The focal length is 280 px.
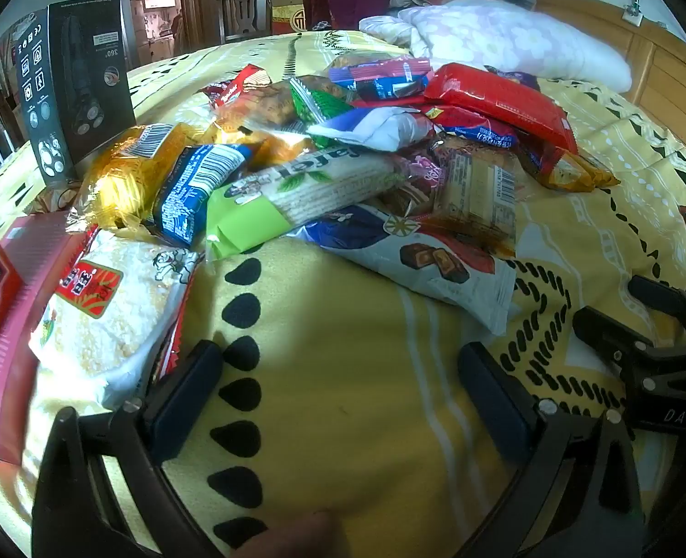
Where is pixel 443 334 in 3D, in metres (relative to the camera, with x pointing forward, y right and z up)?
(0.093, 0.035, -0.019)

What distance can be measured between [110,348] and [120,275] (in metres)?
0.031

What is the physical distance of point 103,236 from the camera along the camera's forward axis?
11.5cm

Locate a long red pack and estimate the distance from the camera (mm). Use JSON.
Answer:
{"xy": [499, 100], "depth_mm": 122}

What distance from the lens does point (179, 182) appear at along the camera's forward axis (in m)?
0.117

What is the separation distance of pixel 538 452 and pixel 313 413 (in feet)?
0.202

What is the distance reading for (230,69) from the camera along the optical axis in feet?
1.115

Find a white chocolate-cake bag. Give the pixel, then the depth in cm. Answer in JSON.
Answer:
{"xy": [421, 257], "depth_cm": 10.0}

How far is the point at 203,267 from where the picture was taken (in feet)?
0.346

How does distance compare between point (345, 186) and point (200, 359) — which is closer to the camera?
point (200, 359)

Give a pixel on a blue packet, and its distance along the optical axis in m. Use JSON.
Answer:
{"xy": [193, 192], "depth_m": 0.112}

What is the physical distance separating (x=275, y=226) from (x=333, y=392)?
64mm

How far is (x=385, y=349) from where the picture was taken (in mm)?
87

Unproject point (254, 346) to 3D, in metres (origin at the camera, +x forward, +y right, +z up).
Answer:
(0.089, -0.029, -0.023)

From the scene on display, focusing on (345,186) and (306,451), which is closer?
(306,451)

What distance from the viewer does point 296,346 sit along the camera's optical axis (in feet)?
0.290

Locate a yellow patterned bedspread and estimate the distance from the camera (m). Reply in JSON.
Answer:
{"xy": [348, 412], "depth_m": 0.074}

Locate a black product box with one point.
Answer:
(74, 84)

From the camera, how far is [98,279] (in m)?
0.085

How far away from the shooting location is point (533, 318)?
0.097 m

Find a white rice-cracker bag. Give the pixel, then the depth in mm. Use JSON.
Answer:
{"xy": [111, 307], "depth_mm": 79}

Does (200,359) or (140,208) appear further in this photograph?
(140,208)
